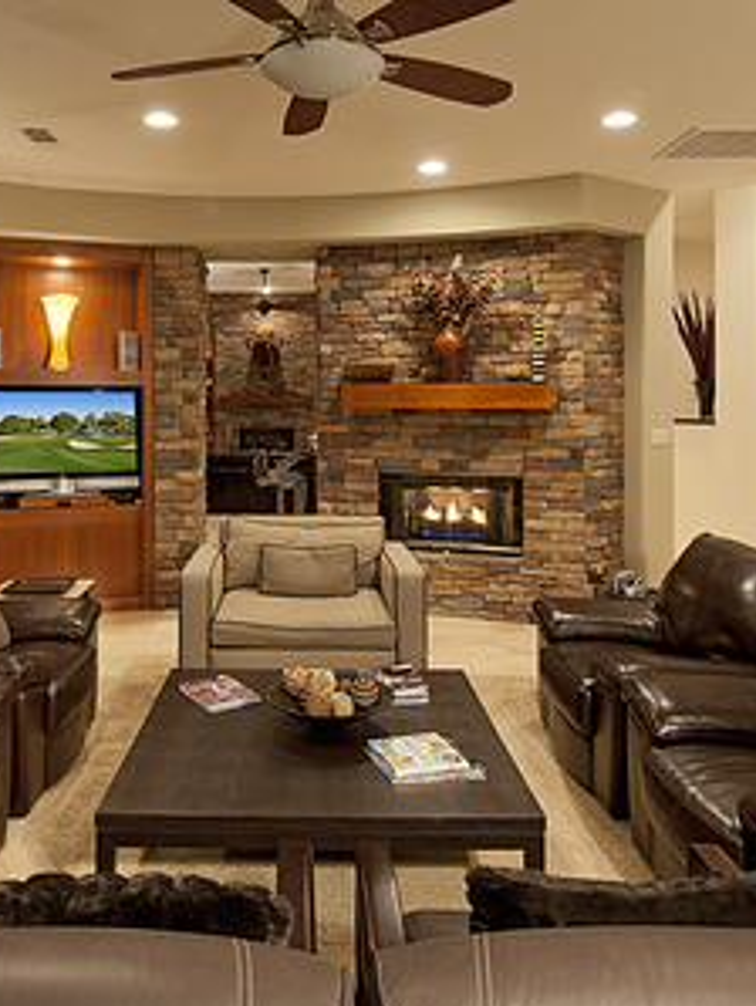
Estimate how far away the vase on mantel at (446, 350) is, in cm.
667.4
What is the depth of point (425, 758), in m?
2.738
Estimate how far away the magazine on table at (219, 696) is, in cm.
339.7
